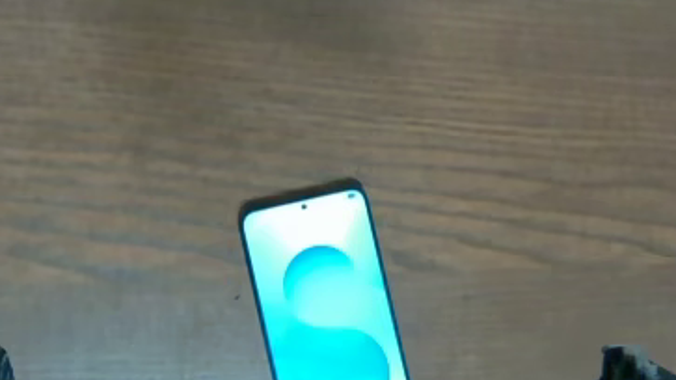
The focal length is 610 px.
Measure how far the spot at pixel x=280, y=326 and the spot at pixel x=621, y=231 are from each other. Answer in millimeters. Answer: approximately 235 millimeters
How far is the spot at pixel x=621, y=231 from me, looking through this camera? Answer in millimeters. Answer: approximately 405 millimeters
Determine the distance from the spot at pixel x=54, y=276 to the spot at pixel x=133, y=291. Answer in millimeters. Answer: approximately 40 millimeters
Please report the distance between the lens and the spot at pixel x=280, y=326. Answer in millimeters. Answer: approximately 332 millimeters
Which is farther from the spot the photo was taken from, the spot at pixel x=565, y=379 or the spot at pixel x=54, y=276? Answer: the spot at pixel x=565, y=379
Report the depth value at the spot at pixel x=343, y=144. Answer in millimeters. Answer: approximately 359 millimeters
